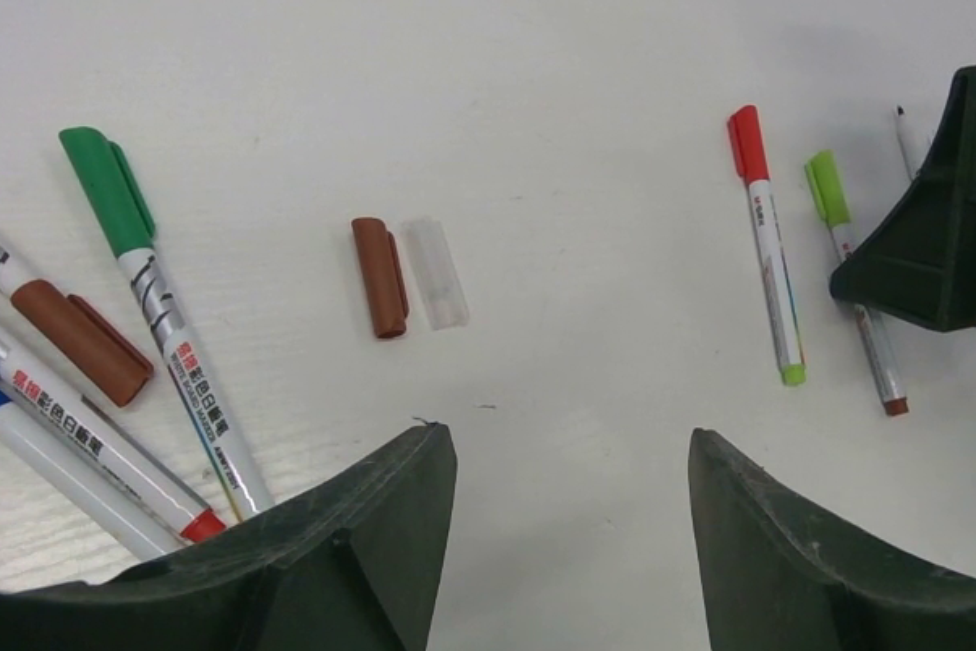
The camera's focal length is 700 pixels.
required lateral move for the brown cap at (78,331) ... left
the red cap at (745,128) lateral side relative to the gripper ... right
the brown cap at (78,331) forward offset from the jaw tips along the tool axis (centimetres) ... 4.7
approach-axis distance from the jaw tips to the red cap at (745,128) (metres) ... 0.224
